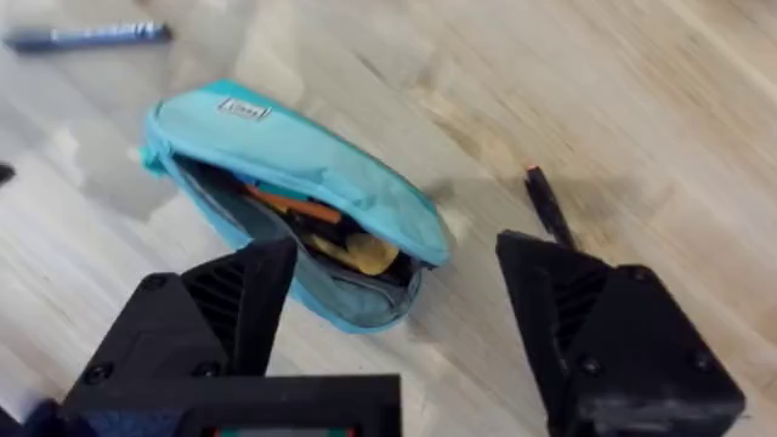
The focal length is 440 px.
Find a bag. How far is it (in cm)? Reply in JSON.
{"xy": [231, 141], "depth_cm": 28.5}
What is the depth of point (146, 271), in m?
0.387
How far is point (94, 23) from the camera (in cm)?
37.3
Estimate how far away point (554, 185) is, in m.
0.352
